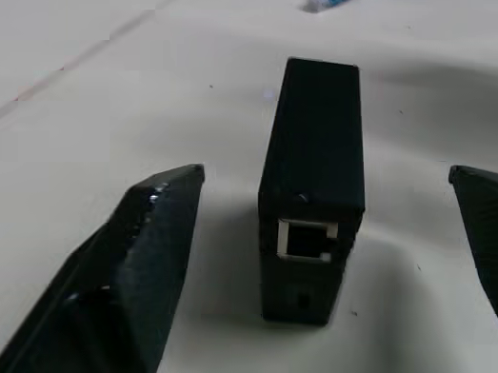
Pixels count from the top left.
the small black box width across: 21 millimetres
